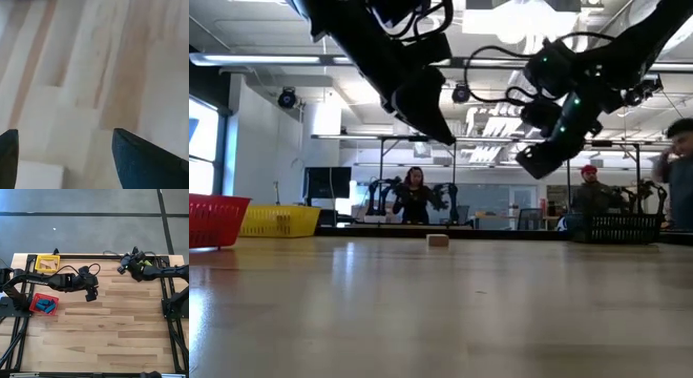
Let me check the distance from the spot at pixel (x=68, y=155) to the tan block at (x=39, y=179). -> Around 38 mm.
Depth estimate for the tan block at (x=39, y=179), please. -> Maybe 236 mm.
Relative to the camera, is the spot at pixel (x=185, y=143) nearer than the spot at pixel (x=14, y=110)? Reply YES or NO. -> YES.
